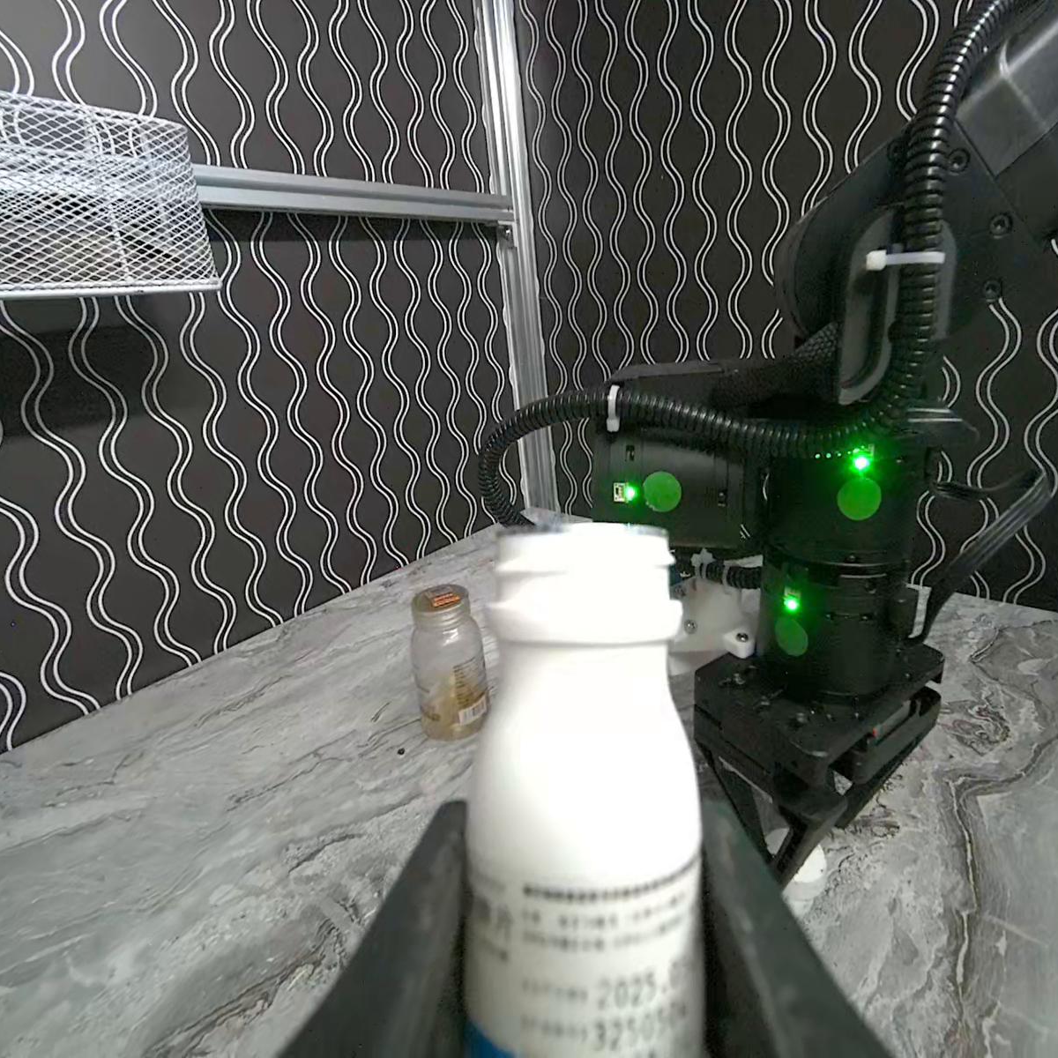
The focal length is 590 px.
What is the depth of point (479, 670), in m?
0.424
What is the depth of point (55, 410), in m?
0.491
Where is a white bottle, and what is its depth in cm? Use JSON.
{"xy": [584, 960], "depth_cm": 7.1}
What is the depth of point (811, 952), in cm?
6.8
